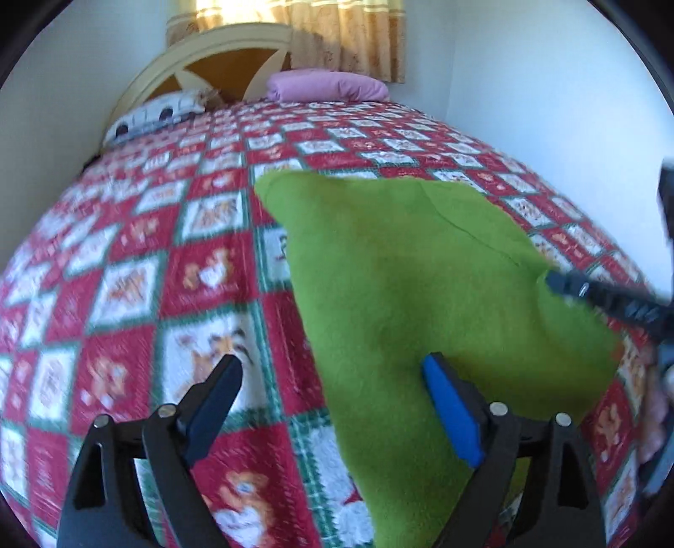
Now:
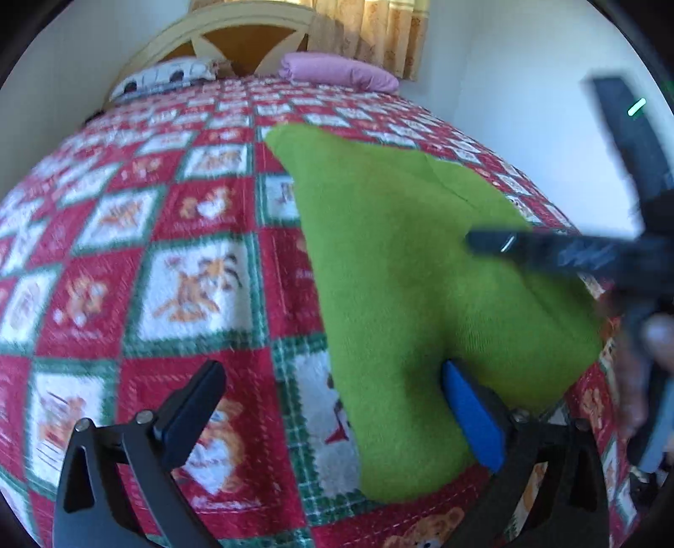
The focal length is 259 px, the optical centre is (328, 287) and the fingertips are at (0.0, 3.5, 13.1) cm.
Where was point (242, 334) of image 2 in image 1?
[258, 411]
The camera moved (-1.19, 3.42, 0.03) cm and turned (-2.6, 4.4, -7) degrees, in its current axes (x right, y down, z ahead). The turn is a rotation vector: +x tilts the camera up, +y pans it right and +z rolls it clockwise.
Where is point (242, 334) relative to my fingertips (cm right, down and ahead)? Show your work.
In image 1: (258, 411)
Lens distortion: too large to triangulate
Estimated depth ≈ 12.8 cm
Right of the camera ≈ -4.5 cm
Down from the camera ≈ 2.4 cm
From the fingertips = (right, down, depth) - fingertips = (-4.5, 2.4, 12.8) - (0.0, 3.5, 13.1) = (-4.5, -1.1, -0.3) cm
Between the fingers? maybe
